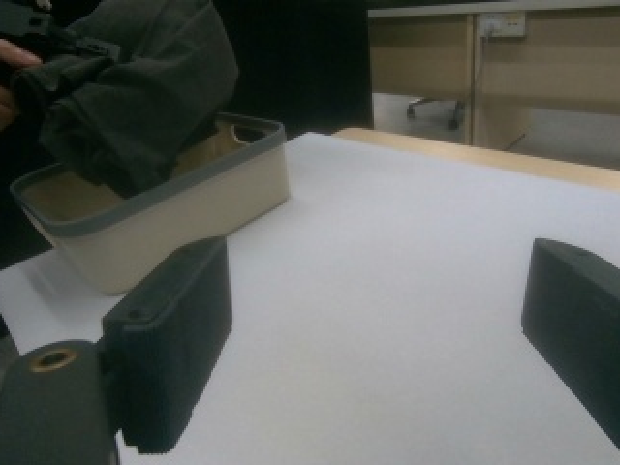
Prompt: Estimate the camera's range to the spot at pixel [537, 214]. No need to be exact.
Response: 0.41 meters

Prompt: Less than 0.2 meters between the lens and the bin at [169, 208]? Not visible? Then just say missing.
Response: nope

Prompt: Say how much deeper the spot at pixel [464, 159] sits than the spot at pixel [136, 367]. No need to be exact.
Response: 0.53 meters

